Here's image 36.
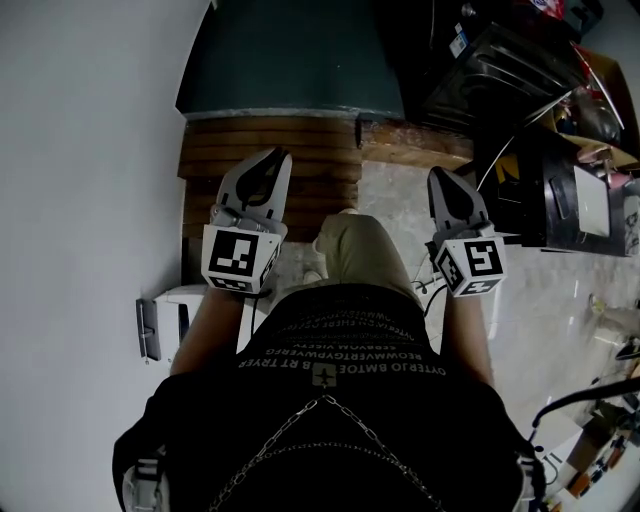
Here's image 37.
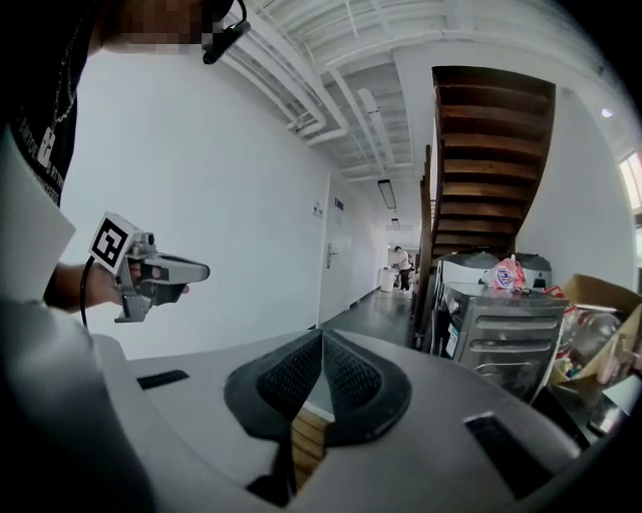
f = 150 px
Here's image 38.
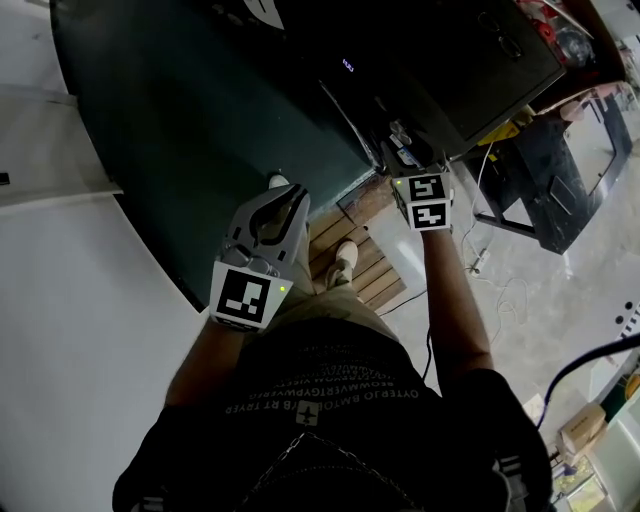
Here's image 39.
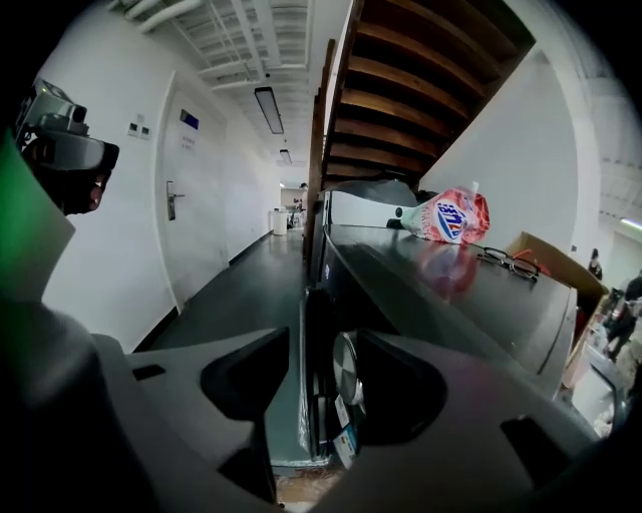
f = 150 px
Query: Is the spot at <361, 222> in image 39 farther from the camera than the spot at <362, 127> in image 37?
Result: No
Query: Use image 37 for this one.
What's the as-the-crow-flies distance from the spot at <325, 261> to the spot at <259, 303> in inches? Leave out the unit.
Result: 41.9
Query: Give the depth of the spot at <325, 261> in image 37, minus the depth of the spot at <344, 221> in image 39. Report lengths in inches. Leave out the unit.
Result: 47.7
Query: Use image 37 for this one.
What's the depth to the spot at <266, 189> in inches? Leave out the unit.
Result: 44.8
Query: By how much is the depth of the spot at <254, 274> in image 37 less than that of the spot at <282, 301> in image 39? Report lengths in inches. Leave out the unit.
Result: 13.5
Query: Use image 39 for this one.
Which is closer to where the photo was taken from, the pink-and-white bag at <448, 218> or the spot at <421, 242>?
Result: spot at <421, 242>
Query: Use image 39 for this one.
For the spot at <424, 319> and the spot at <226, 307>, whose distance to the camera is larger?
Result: spot at <226, 307>
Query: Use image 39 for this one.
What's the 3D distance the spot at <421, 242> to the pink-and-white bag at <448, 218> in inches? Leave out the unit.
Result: 7.4
